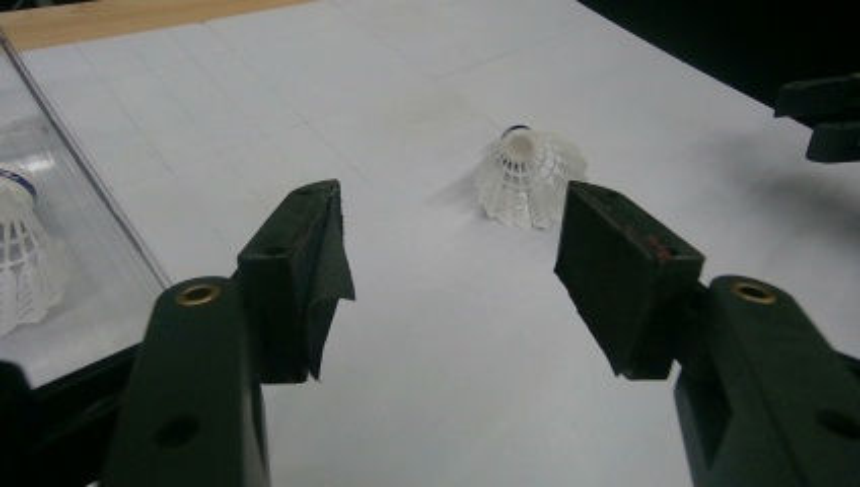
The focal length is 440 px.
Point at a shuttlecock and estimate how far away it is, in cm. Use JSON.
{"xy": [528, 175], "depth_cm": 29.5}
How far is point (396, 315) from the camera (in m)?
0.22
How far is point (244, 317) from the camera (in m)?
0.07
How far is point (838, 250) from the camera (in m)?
0.31
